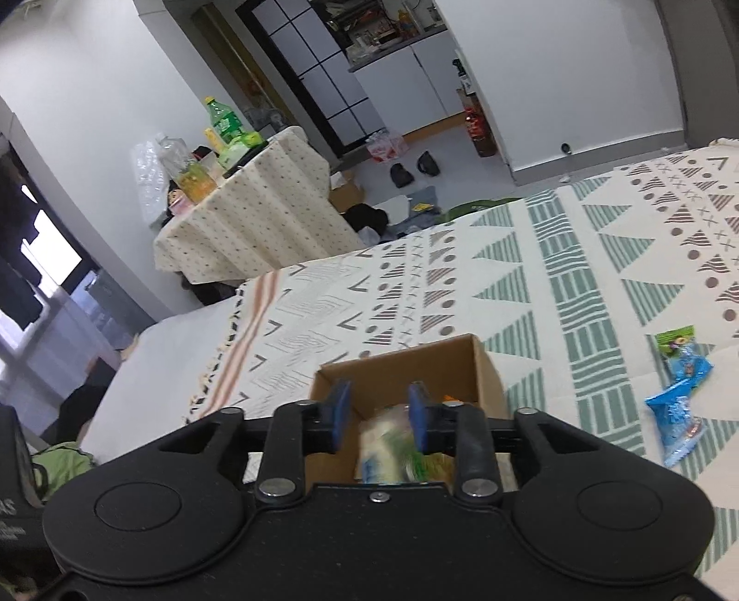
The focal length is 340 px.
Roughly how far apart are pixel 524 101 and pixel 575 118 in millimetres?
229

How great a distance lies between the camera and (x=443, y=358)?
10.63 inches

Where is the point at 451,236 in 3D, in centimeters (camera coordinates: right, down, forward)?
(11.3, -10.6, 52.6)

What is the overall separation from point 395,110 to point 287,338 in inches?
89.24

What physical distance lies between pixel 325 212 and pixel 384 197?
3.700ft

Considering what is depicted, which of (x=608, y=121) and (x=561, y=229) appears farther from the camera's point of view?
(x=608, y=121)

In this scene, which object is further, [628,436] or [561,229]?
[561,229]

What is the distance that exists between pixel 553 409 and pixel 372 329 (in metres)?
0.278

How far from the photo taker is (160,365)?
2.641 ft

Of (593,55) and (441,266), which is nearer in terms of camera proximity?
(441,266)

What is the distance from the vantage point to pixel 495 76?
1.042m

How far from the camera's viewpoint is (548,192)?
1.541ft

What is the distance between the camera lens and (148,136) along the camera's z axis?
133.6cm

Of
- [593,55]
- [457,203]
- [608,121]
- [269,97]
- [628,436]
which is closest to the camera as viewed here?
[628,436]

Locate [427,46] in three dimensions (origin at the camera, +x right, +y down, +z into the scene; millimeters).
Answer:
(328, -1756, 1857)

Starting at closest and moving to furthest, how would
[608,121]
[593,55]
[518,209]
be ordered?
[518,209] < [593,55] < [608,121]

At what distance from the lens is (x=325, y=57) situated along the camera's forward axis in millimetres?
2400

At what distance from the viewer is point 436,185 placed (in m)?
1.717

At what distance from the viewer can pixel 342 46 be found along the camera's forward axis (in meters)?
2.276

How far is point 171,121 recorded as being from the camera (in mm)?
1324

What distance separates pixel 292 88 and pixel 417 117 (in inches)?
50.09

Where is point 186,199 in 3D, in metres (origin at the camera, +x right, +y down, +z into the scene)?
(-0.594, -0.323, 0.910)

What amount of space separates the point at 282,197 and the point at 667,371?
857 mm
